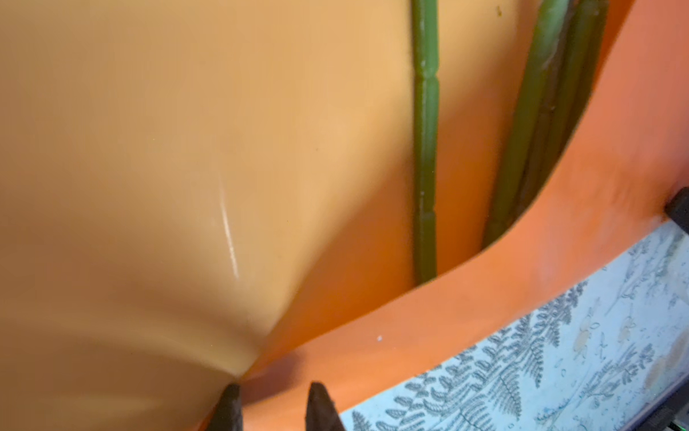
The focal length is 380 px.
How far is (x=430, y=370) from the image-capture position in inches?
6.00

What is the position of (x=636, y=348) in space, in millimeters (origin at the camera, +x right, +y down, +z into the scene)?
(185, 79, 297)

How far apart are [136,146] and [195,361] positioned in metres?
0.048

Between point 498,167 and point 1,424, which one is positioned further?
point 498,167

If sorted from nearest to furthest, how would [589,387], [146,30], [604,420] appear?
[146,30], [589,387], [604,420]

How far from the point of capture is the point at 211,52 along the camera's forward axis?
6.3 cm

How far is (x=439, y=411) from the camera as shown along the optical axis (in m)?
0.166

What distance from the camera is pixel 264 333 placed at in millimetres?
95

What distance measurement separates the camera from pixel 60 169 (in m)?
0.056

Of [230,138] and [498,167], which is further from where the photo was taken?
[498,167]

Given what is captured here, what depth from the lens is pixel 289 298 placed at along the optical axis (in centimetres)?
9.6

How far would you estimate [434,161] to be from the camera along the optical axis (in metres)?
0.107

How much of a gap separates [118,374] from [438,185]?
9.1cm

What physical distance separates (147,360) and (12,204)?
0.040m

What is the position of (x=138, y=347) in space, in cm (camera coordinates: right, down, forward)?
(-4.3, 2.5, 7.5)

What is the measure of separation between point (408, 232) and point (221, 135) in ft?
0.209

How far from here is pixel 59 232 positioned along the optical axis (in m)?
0.059

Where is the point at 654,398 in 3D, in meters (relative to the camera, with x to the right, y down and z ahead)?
(0.242, 0.133, 0.370)

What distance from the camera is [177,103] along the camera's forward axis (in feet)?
0.207

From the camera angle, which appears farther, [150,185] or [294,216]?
[294,216]

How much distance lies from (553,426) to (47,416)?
0.262 metres

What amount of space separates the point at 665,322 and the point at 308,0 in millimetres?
349

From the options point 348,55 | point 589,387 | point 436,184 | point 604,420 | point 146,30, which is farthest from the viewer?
point 604,420
